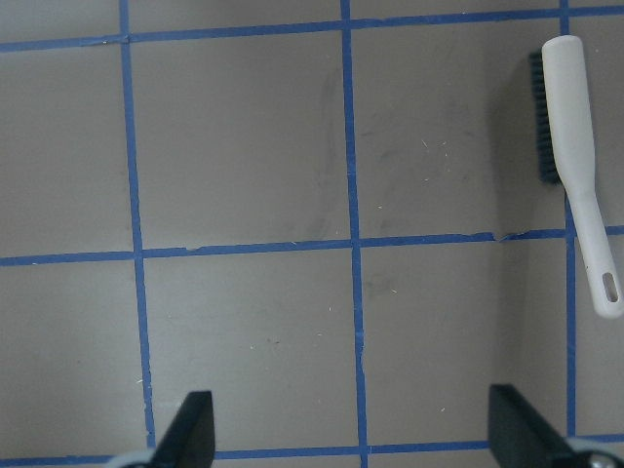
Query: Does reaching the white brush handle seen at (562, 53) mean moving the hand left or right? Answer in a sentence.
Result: Relative to the gripper, the white brush handle seen at (562, 53) is on the right.
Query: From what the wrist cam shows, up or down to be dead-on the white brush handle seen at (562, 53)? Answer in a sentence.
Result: In image space, the end effector points at the white brush handle seen at (562, 53) after moving up.
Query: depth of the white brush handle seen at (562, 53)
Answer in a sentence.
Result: The white brush handle seen at (562, 53) sits 0.441 metres from the camera.
